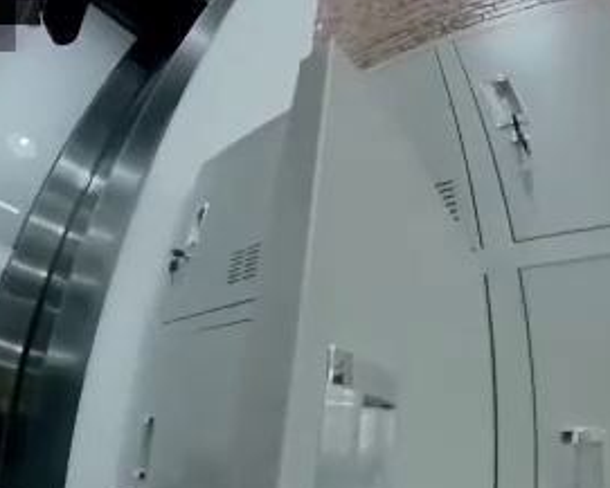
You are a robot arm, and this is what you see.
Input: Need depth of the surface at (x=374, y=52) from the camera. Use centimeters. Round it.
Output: About 154 centimeters.
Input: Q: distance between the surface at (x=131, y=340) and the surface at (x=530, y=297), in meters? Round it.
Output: About 0.64 meters apart.
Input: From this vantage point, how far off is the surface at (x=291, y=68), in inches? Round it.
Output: 64 inches, roughly.
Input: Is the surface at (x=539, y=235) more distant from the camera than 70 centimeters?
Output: No
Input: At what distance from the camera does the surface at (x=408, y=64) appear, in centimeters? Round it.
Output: I'd estimate 59 centimeters.
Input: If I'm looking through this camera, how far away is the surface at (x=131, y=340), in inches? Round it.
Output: I'd say 23 inches.
